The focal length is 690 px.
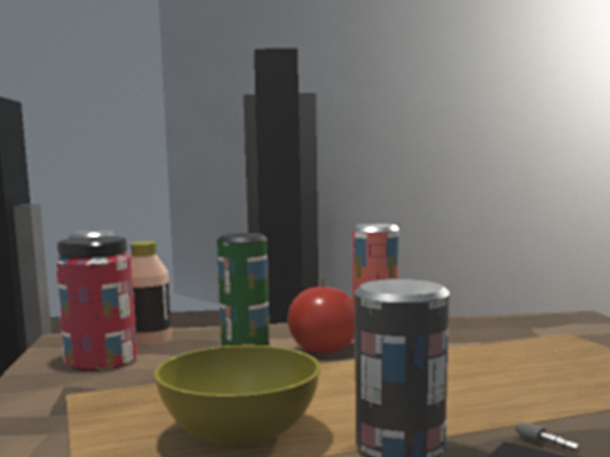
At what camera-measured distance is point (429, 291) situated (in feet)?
1.558

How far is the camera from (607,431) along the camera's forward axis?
536mm

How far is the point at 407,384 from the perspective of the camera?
0.468m

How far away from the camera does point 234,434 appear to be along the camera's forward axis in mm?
482

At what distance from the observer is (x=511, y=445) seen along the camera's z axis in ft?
1.448

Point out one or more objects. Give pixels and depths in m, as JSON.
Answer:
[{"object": "bowl", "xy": [238, 377], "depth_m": 0.587}, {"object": "bottle", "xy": [150, 296], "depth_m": 0.797}, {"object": "can", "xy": [243, 290], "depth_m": 0.714}]

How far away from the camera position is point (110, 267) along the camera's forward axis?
0.694 metres
